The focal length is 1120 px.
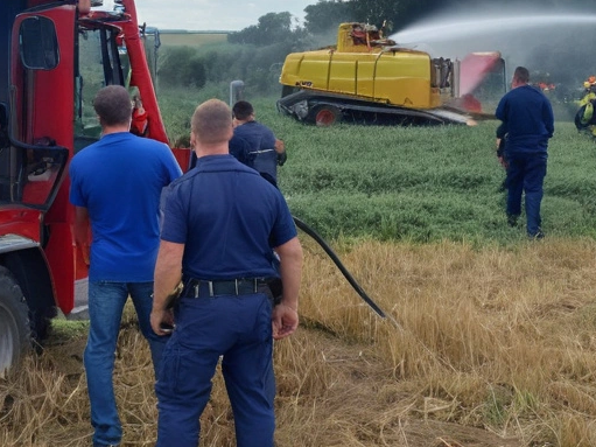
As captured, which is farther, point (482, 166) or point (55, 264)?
point (482, 166)

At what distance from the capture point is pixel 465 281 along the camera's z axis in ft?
30.5

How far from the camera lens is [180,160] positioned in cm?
777

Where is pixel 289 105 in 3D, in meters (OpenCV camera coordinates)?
(-0.20, -2.87, 27.25)

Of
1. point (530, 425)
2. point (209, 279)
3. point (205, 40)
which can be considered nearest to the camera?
point (209, 279)

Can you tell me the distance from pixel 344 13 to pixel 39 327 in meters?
53.5

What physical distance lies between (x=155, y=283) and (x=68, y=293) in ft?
9.03

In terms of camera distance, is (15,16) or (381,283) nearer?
(15,16)

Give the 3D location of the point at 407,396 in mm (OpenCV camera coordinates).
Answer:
(605, 950, 6311)

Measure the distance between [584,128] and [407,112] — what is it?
12.9 ft

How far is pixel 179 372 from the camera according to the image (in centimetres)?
450

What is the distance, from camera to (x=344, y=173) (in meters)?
16.2

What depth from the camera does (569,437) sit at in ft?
17.8

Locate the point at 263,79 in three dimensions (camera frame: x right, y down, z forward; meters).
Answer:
(-1.47, -6.03, 46.96)

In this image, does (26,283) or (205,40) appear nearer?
(26,283)

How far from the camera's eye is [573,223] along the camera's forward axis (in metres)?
12.5

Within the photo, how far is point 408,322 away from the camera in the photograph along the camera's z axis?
24.3 feet

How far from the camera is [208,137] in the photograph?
4574 mm

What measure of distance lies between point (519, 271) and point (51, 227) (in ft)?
15.0

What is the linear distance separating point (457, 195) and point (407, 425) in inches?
349

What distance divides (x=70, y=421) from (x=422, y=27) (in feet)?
159

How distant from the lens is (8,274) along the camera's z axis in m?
6.32

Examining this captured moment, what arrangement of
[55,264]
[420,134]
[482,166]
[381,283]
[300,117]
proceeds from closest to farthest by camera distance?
1. [55,264]
2. [381,283]
3. [482,166]
4. [420,134]
5. [300,117]
